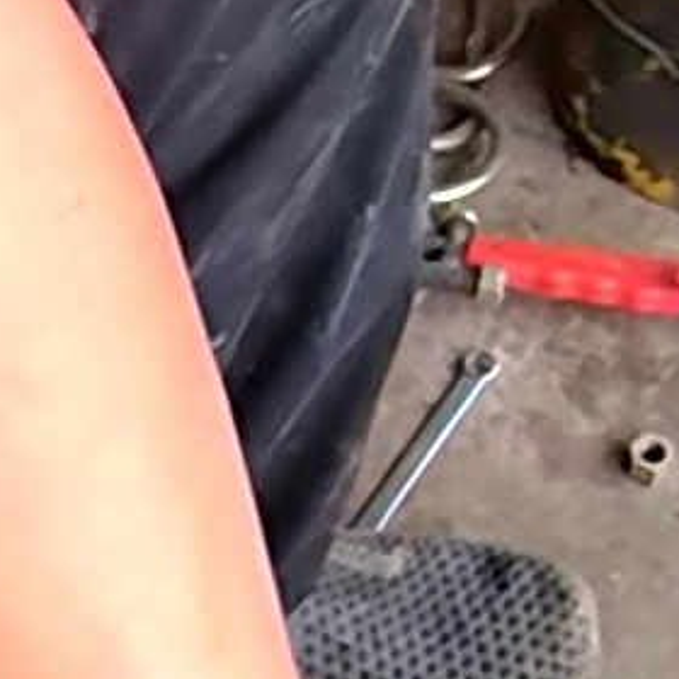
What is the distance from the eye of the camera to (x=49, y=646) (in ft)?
0.944

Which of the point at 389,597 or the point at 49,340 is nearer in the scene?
the point at 49,340

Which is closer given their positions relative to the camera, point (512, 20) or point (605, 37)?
point (605, 37)

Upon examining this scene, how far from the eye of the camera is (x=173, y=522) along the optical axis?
0.954ft

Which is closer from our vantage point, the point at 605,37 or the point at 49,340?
the point at 49,340

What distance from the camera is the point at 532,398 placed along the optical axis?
2.641ft

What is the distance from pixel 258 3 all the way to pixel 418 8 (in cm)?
7.7

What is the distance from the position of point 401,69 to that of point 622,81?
1.502 ft

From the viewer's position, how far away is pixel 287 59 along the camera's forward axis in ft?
1.107

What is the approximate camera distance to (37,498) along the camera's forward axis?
0.274 meters

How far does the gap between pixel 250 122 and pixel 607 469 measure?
0.472m

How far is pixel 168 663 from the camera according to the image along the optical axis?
0.296 metres

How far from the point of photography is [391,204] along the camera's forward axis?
449mm

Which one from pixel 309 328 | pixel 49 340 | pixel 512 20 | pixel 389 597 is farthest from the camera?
pixel 512 20

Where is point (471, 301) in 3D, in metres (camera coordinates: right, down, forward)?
(0.071, -0.020, 0.828)

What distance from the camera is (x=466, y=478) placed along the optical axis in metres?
0.782

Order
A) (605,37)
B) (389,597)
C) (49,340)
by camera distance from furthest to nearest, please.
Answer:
1. (605,37)
2. (389,597)
3. (49,340)

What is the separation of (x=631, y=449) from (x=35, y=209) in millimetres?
560

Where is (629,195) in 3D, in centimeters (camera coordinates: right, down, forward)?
(16.8, -8.3, 88.6)

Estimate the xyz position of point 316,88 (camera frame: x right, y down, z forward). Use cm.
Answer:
(-0.5, -5.6, 34.4)

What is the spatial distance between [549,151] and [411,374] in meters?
0.182

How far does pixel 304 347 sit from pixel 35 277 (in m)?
0.218

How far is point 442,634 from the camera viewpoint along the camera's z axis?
0.659 metres
